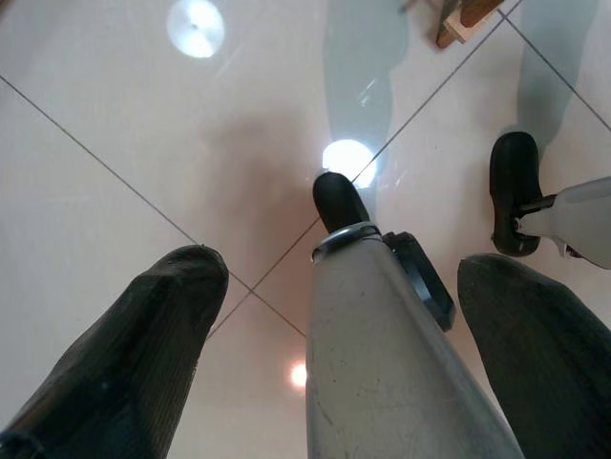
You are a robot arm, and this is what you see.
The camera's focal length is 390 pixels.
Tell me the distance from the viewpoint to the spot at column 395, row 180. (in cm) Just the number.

62.8

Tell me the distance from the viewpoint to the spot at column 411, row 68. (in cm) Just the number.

58.6

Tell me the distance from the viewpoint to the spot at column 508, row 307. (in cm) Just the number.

8.1

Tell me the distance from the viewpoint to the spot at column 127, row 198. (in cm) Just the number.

63.9

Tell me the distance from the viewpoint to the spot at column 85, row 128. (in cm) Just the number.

61.0

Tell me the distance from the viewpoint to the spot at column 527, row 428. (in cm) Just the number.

7.4

